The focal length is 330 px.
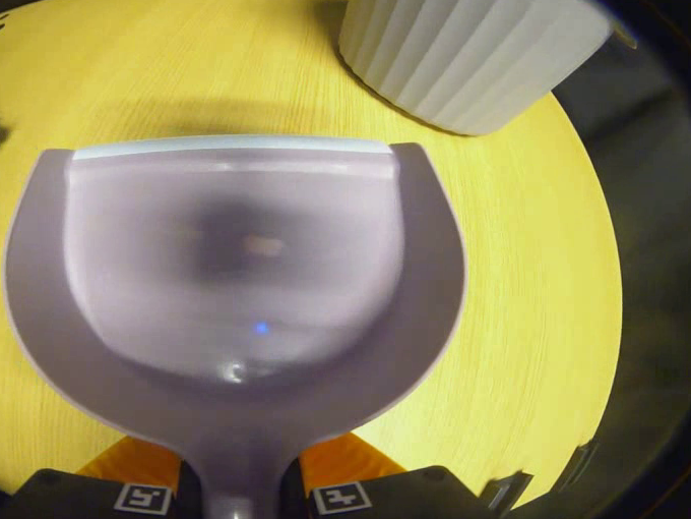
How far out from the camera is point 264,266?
0.498 ft

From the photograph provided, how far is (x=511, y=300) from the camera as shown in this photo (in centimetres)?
22.8

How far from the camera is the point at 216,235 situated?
0.147 meters

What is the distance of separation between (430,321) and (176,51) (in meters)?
0.295

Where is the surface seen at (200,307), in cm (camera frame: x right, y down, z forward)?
(-6.6, 2.6, 13.8)

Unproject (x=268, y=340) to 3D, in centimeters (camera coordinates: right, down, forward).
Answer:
(-3.4, 4.3, 14.5)

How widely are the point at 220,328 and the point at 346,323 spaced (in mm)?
61

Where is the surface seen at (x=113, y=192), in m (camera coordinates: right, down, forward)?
(-0.114, -0.040, 0.130)

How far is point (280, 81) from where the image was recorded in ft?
0.712

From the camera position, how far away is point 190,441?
8.9 cm

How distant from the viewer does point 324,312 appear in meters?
0.156

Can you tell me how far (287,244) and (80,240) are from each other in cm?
10.7

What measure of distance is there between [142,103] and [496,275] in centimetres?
29.8

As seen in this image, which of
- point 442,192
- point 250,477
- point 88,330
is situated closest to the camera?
point 250,477

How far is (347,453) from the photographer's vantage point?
9.4 cm

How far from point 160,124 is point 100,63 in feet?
0.404

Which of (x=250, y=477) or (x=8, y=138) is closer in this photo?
(x=250, y=477)

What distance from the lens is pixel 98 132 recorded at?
0.166 meters

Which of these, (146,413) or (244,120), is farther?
(244,120)

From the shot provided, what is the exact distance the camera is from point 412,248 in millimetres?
168

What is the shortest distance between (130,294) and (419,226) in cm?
15.0

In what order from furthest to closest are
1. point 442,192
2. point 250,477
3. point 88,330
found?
point 442,192, point 88,330, point 250,477
